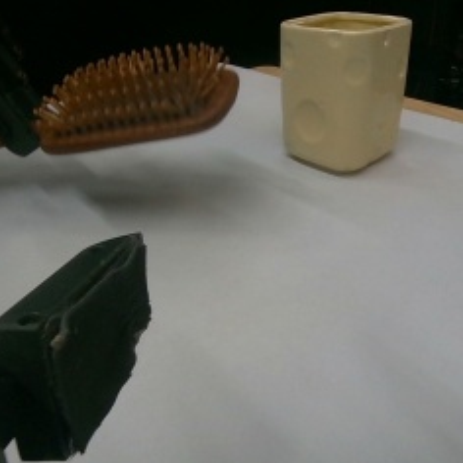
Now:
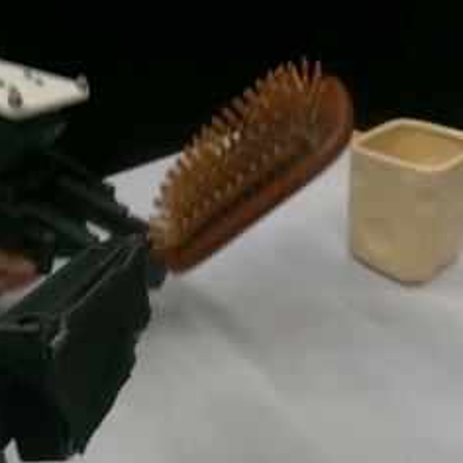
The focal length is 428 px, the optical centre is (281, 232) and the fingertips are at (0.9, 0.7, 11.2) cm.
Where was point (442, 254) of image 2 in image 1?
[375, 141]
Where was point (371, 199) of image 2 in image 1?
[301, 79]
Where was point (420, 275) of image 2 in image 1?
[354, 164]
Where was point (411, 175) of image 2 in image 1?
[337, 42]
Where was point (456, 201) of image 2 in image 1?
[385, 78]
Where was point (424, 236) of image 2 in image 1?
[354, 111]
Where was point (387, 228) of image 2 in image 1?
[318, 109]
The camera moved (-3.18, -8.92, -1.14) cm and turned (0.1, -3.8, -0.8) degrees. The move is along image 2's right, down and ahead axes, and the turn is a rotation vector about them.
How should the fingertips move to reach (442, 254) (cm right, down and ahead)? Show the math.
Match in image 1: (375, 141)
Lens distortion: small
Without the rotation = (375, 141) rotated by (-0.1, 3.8, 0.8) degrees = (406, 142)
Shift in y = 142 - 254 = -112 px
Pixels from centre = 142 - 232 = -90 px
Depth = (focal length · move down - pixels from centre · move ahead) / shift = (428 · (-8.92) - (-90) · (-1.14)) / (-112) = (-3817.76 - 102.6) / (-112) = -3920.36 / (-112) = 35.0 cm
Right of the camera = (x - centre x) · depth / focal length = (442 - 281) · 35.0 / 428 = 13.2 cm
Down from the camera = (y - centre y) · depth / focal length = (254 - 232) · 35.0 / 428 = 1.8 cm
Offset = (right, down, depth) - fingertips = (13.2, 1.8, 35.0) - (0.9, 0.7, 11.2) = (12.3, 1.1, 23.8) cm
Between the fingers? no
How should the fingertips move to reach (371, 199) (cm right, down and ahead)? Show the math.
Match in image 1: (301, 79)
Lens distortion: small
Without the rotation = (301, 79) rotated by (-0.1, 3.8, 0.8) degrees = (332, 79)
Shift in y = 79 - 199 = -120 px
Pixels from centre = 79 - 232 = -153 px
Depth = (focal length · move down - pixels from centre · move ahead) / shift = (428 · (-8.92) - (-153) · (-1.14)) / (-120) = (-3817.76 - 174.42) / (-120) = -3992.18 / (-120) = 33.3 cm
Right of the camera = (x - centre x) · depth / focal length = (371 - 281) · 33.3 / 428 = 7.0 cm
Down from the camera = (y - centre y) · depth / focal length = (199 - 232) · 33.3 / 428 = -2.6 cm
Offset = (right, down, depth) - fingertips = (7.0, -2.6, 33.3) - (0.9, 0.7, 11.2) = (6.1, -3.3, 22.1) cm
Between the fingers? no
